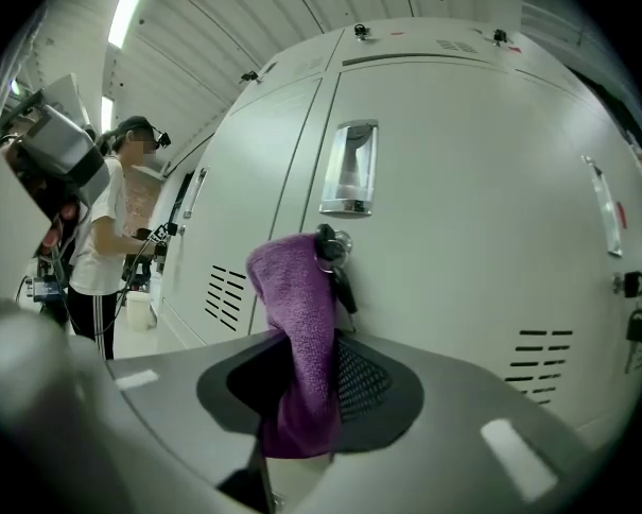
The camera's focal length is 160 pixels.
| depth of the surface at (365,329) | 10.2 cm |
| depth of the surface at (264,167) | 17.2 cm |
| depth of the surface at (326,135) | 14.4 cm |
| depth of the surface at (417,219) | 10.0 cm |
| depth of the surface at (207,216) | 20.6 cm |
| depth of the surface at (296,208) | 14.0 cm |
